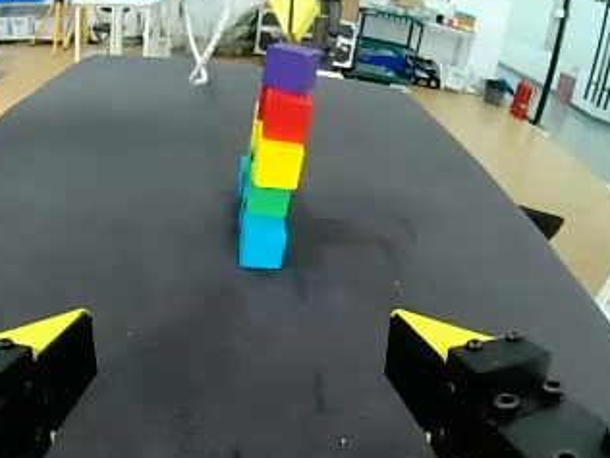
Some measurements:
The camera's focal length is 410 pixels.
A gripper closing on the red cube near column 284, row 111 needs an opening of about 3 cm.
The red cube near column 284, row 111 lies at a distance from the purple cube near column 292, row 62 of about 3 cm.
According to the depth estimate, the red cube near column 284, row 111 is 27 cm from the camera.
